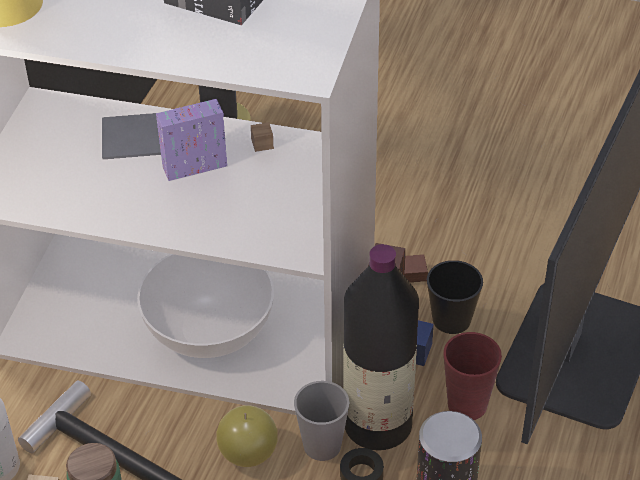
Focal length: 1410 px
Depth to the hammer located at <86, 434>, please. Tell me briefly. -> 1.78 m or so.
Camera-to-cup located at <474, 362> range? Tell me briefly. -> Estimated at 1.81 m.
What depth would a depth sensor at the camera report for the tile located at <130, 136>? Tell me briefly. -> Around 1.79 m.
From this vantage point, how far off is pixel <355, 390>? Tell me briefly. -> 1.72 m.
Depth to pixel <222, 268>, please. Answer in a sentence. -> Pixel <222, 268> sits about 1.94 m away.
